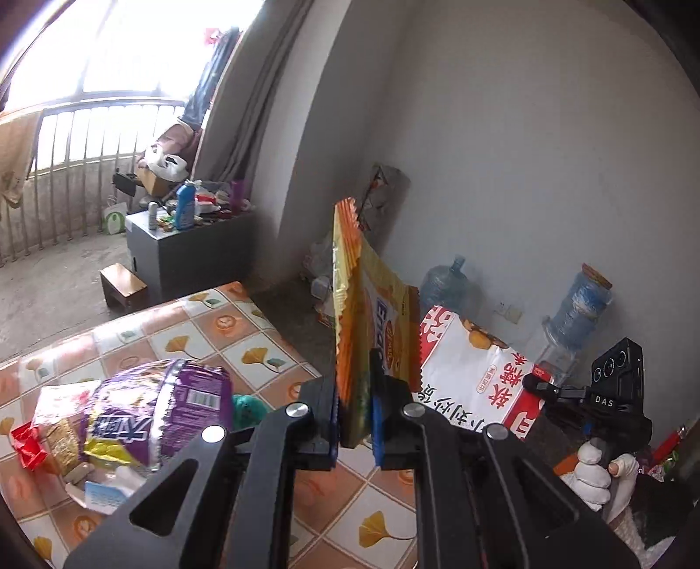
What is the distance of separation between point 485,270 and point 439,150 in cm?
74.8

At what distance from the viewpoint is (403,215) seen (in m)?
1.575

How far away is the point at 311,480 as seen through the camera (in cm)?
27.4

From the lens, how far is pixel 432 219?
1493mm

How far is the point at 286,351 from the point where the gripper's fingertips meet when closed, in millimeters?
354

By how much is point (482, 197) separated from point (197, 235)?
56.61 inches

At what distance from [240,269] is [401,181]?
106.5 cm

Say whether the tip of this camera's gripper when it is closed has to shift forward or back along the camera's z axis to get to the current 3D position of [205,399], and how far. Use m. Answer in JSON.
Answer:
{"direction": "forward", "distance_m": 0.120}

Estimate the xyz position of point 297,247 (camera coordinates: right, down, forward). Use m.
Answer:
(-0.301, -0.269, 1.510)

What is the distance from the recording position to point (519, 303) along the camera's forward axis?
1369 mm

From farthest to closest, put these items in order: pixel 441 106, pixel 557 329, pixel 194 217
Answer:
pixel 441 106 → pixel 557 329 → pixel 194 217

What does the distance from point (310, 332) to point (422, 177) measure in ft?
3.536

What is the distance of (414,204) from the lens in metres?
1.516

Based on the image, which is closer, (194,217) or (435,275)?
(194,217)

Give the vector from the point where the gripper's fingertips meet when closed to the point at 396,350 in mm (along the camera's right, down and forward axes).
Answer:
(28, -2, 24)

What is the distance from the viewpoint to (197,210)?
1.001m

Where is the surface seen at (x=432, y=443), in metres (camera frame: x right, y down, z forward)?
(0.024, 0.043, 0.067)

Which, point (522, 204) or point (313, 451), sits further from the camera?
point (522, 204)

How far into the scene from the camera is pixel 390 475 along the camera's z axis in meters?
0.302

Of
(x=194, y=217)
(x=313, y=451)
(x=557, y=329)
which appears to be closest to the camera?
(x=313, y=451)

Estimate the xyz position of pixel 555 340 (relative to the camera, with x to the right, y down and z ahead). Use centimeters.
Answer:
(109.2, 24.6, 110.7)

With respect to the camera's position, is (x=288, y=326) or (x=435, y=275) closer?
(x=288, y=326)

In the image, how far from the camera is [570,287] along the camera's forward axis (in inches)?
43.28

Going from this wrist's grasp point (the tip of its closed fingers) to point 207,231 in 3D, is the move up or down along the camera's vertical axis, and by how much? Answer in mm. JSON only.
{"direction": "up", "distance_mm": 299}

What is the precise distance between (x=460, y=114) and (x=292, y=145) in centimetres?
96.8

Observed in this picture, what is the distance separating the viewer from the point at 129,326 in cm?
36.4

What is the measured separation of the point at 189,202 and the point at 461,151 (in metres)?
1.393
